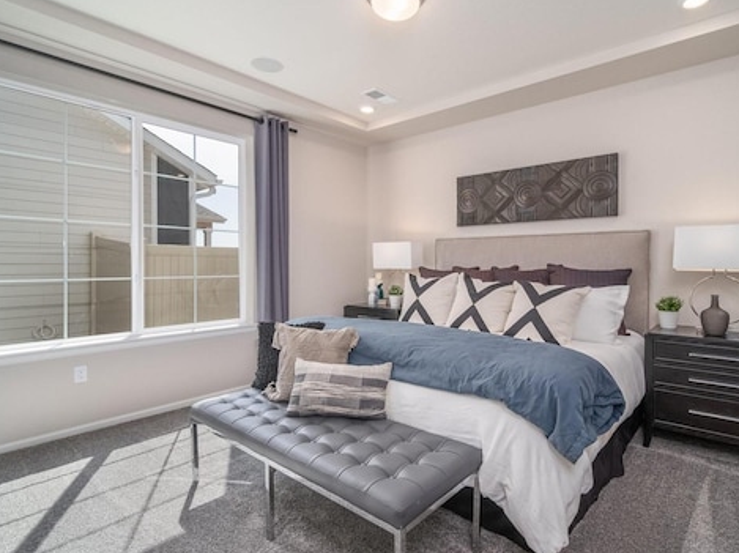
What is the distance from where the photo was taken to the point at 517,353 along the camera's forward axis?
6.40 feet

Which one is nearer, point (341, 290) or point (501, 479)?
point (501, 479)

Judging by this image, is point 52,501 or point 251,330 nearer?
point 52,501

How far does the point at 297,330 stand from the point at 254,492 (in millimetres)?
836

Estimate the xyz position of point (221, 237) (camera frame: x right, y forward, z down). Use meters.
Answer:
(-1.29, 3.97, -0.36)

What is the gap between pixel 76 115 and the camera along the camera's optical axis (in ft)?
10.7

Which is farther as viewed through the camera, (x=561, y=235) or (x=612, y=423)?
(x=561, y=235)

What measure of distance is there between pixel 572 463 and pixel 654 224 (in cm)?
213

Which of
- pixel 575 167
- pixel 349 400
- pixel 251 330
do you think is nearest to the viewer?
pixel 349 400

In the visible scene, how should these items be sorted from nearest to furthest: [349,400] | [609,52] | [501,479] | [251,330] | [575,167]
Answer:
[501,479]
[349,400]
[609,52]
[575,167]
[251,330]

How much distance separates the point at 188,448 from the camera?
288cm

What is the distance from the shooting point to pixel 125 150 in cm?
345

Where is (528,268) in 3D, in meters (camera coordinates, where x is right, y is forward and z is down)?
(1.38, 3.49, -0.07)

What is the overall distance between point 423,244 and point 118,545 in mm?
3282

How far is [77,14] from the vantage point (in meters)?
2.65

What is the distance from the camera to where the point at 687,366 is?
7.72 feet

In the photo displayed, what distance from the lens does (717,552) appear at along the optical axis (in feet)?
5.18

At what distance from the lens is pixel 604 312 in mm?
2561

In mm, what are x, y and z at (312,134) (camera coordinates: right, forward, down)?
(-557, 4438, -1479)

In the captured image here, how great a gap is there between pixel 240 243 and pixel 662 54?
144 inches

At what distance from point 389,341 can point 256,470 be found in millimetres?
1057

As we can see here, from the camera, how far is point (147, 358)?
350 cm

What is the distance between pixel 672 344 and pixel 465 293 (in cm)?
135
